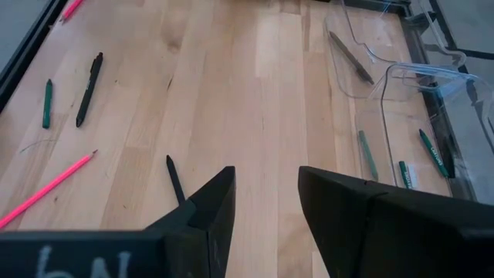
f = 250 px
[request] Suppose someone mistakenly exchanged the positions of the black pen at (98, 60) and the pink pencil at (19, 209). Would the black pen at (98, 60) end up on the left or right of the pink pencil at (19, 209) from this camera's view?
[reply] Left.
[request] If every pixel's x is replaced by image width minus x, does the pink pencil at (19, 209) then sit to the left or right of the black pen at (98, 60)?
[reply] Right.
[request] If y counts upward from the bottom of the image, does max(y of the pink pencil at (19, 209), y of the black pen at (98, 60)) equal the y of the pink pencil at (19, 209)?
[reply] No.
